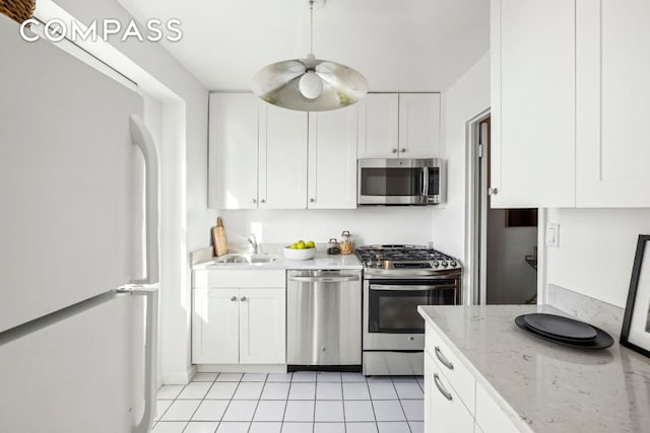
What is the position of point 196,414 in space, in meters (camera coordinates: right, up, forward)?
(-0.84, -1.29, 2.08)

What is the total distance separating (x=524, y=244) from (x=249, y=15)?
305cm

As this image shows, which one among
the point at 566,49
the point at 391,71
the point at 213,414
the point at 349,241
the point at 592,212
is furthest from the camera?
the point at 349,241

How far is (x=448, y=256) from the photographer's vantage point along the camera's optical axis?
2.74m

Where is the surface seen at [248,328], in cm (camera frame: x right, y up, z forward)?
(-62, -90, 255)

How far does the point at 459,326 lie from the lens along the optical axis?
49.1 inches

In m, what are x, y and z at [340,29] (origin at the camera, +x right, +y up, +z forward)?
(0.09, 1.10, 1.87)

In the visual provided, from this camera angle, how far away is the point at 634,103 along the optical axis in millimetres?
765

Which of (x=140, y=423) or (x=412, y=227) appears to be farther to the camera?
(x=412, y=227)

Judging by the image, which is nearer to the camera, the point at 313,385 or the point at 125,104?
the point at 125,104

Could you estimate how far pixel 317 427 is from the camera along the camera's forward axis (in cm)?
194

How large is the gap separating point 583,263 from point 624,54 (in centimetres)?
83

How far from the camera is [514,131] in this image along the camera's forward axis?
4.07 feet

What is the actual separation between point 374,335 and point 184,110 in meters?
2.29

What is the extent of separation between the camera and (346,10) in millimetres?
1688

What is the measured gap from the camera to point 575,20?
94 centimetres

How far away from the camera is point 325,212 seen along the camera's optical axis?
10.4 feet

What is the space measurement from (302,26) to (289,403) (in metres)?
2.42

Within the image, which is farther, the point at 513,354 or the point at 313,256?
the point at 313,256

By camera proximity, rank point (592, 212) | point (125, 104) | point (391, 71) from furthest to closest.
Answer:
point (391, 71)
point (592, 212)
point (125, 104)

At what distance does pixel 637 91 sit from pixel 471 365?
827 mm

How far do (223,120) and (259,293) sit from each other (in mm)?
1575

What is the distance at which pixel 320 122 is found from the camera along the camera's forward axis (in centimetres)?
288
